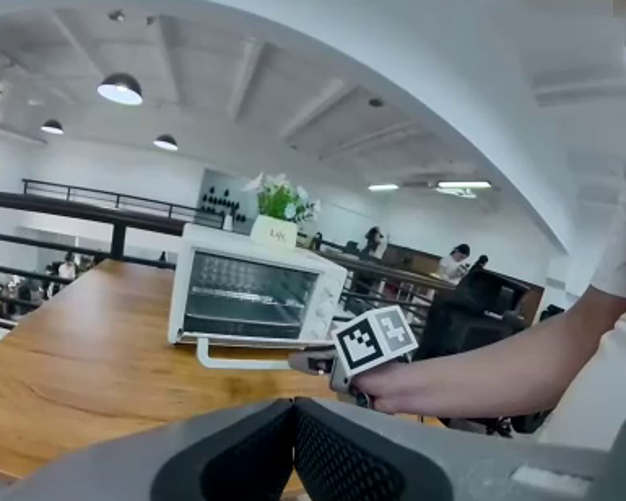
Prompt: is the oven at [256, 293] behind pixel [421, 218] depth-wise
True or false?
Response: false

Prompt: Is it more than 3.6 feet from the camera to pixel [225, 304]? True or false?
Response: false

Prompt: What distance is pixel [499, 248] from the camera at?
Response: 15.4 feet

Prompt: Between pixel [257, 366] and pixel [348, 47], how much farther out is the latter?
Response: 2.4 feet

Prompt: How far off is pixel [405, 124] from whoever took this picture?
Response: 13.5 feet

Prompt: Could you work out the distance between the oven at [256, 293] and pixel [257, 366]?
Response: 0.6 feet

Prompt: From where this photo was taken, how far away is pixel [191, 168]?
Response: 17.8 feet

